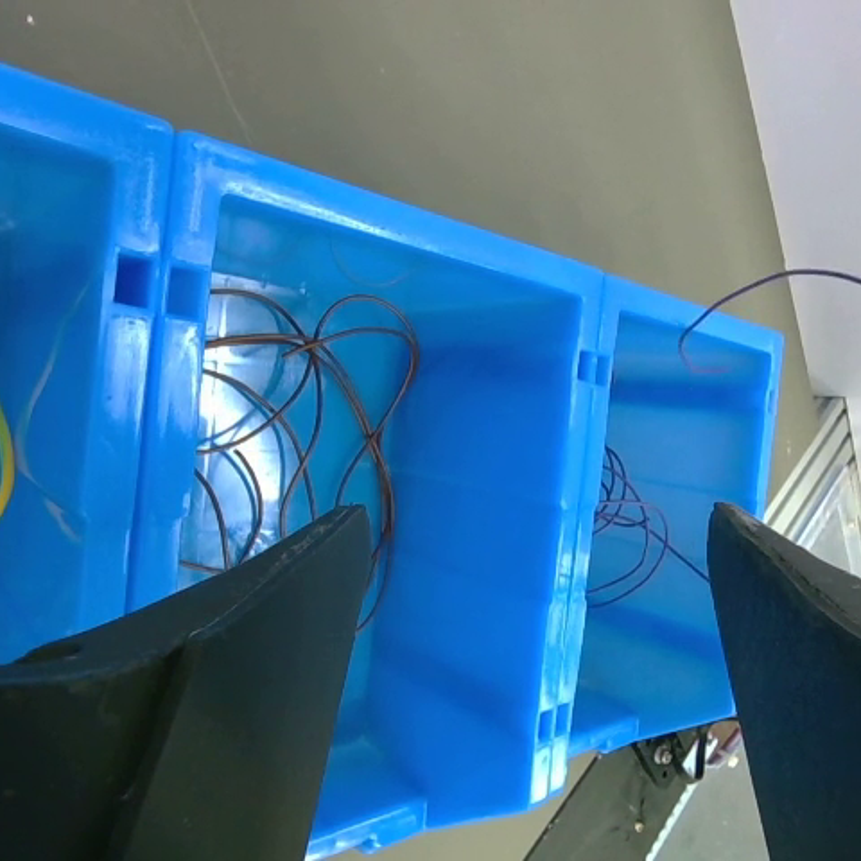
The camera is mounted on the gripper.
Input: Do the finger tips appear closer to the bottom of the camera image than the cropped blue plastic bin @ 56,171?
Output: yes
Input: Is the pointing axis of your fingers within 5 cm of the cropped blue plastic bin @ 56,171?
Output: no
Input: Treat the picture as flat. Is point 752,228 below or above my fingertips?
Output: above
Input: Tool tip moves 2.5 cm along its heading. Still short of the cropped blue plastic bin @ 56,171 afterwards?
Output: yes
